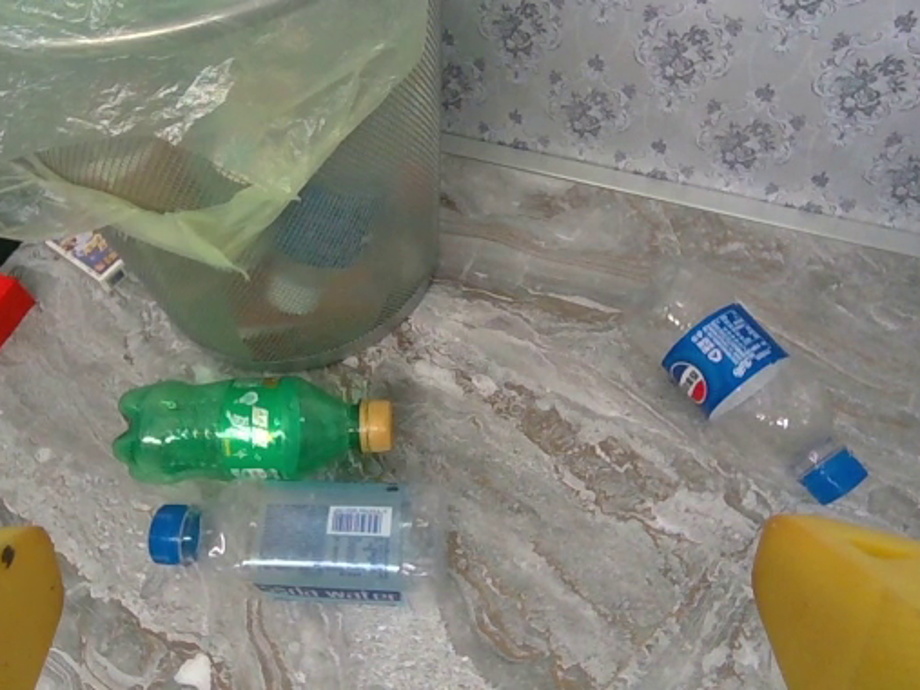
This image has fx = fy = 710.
Give me the range from the camera to the blue-labelled bottle at [757, 394]. -> 390 mm
Give me the range from the camera to the green bottle at [274, 427]. -> 395 mm
For the log: distance between the blue-labelled bottle at [757, 394] and the green bottle at [274, 427]? -> 268 mm
Set the gripper width for the green bottle at [274, 427]: how wide is it? -> 54 mm
Please estimate the real-world length of the green bottle at [274, 427], taking its longest visible dimension. -> 154 mm
